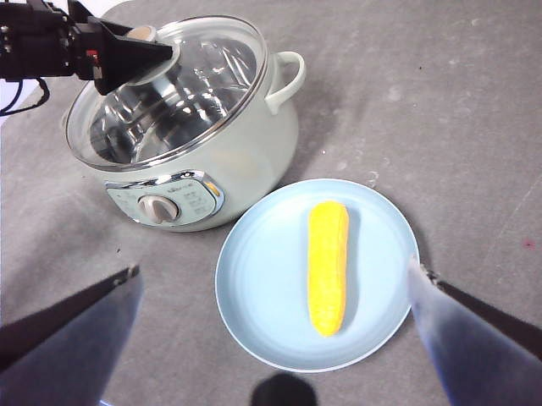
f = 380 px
Question: Work out how much the end effector should move sideways and vertically to point at the light-blue plate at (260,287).
Answer: Depth aside, aligning with the light-blue plate needs a move of 1.7 cm left and 15.2 cm down.

Question: How far do I shift left or right to line up with the lid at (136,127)?
Answer: The side-to-side move that centers the gripper on the lid is 17.6 cm left.

Question: Tell the distance of the fingers tips to the yellow corn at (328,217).
Answer: Distance from the fingertips to the yellow corn: 24.6 cm.

Question: would 14 cm of forward travel leave the gripper short of the light-blue plate
Answer: Yes.

Question: How far does the TCP still need to travel forward to reach the level of the lid?
Answer: Along the tool axis, the lid sits beyond the tool tip by 36.8 cm.

